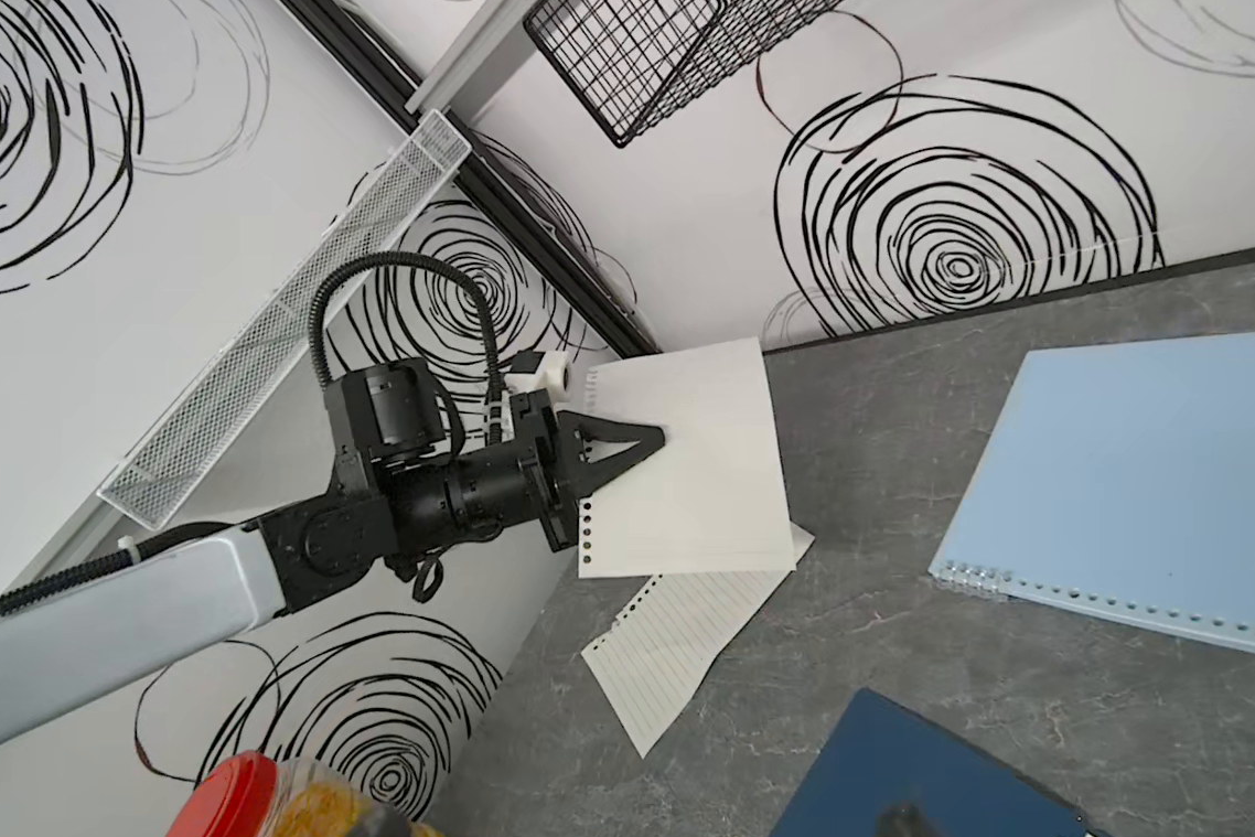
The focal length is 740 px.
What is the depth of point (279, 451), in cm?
73.4
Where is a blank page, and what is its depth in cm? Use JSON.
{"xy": [695, 470], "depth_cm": 51.7}
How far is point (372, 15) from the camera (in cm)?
78.0
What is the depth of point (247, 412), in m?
0.668
